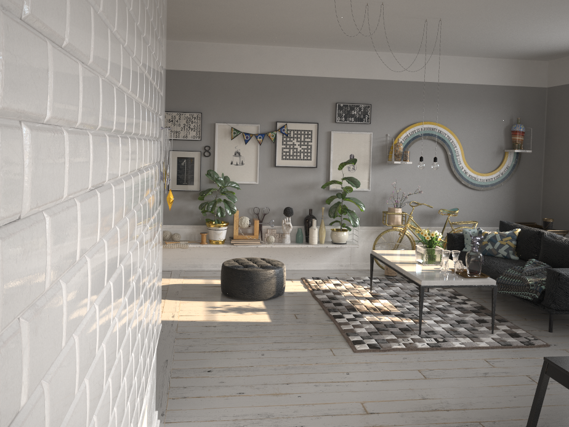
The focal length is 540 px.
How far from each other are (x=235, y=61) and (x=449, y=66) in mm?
2984

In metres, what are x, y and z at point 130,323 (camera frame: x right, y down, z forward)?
(-0.50, 0.35, 1.79)

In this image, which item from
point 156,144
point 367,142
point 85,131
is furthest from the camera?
point 367,142

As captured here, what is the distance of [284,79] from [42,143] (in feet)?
21.9

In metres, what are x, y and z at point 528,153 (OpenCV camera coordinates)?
(3.52, -0.86, 7.84)

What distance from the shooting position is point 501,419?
3511 mm

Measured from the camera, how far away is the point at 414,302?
6007 mm

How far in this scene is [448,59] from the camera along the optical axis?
7.48 m

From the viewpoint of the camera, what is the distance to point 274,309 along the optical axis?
223 inches

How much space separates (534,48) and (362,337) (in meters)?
4.48

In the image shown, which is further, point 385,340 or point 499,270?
point 499,270

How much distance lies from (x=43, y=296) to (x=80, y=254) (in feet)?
0.68

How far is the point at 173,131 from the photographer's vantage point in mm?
7020

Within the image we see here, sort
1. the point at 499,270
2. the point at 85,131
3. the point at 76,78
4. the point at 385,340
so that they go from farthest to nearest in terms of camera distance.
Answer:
1. the point at 499,270
2. the point at 385,340
3. the point at 85,131
4. the point at 76,78

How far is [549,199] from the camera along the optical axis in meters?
7.77

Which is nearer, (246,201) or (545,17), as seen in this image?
(545,17)

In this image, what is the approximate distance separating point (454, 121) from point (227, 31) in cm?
345

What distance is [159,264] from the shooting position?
9.73 ft

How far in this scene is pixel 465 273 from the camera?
5.22 meters

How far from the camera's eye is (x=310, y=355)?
447cm

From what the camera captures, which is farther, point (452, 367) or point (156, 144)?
point (452, 367)

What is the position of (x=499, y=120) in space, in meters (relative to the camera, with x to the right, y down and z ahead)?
(3.06, -1.33, 7.71)

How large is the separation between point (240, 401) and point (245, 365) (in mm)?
573
